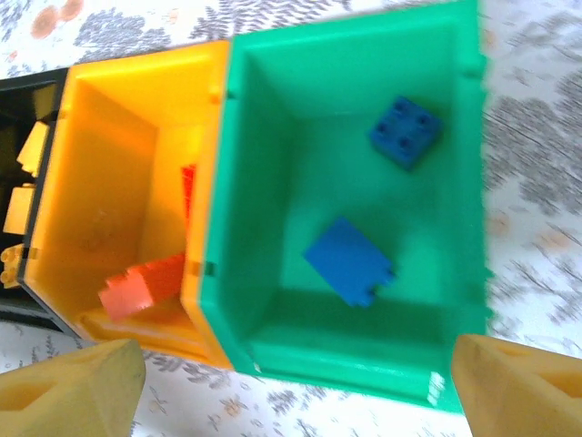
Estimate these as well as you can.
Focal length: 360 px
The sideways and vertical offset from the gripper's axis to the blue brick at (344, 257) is 0.027 meters right and 0.028 meters down.
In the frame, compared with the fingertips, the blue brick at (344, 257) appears higher.
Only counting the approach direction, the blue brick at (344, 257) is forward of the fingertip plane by 0.094 meters.
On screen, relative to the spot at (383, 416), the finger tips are higher.
